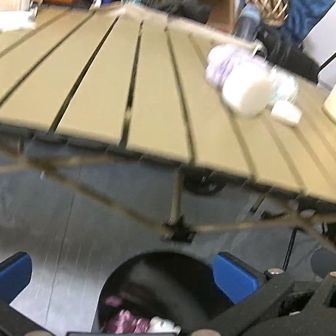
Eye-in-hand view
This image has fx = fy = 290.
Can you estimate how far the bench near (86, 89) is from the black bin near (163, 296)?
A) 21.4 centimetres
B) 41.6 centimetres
B
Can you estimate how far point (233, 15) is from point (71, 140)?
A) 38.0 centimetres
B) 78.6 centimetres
B
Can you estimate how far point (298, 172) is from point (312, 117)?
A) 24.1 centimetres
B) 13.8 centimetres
A
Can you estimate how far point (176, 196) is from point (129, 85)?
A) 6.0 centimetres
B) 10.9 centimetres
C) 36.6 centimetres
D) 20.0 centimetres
D
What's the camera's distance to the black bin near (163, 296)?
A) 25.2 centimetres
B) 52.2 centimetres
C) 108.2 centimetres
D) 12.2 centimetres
B
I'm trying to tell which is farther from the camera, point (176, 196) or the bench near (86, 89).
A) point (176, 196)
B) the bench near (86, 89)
A
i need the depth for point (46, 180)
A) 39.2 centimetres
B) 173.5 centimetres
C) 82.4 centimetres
C
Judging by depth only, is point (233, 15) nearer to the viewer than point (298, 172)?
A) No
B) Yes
A
